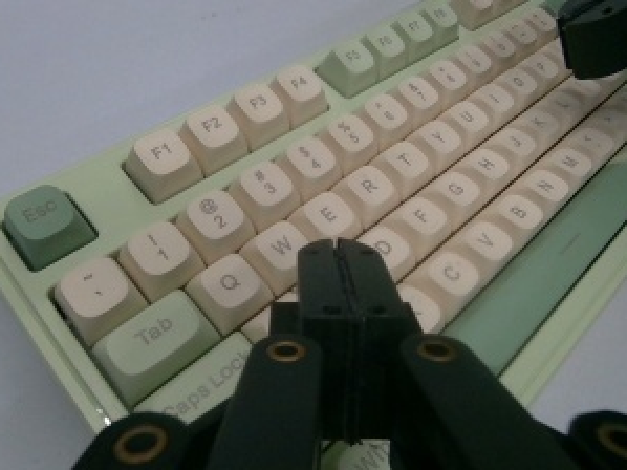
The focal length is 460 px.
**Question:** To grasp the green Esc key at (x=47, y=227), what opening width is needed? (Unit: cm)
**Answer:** Edge to edge, the green Esc key at (x=47, y=227) spans 1.8cm.

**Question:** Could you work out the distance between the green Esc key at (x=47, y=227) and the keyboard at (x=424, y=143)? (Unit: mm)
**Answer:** The keyboard at (x=424, y=143) lies at a distance from the green Esc key at (x=47, y=227) of about 124mm.

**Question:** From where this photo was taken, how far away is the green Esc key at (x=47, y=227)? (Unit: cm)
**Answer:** The green Esc key at (x=47, y=227) sits 12.0cm from the camera.

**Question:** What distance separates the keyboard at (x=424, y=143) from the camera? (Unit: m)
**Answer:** Along the camera's viewing axis, the keyboard at (x=424, y=143) is 0.162m out.

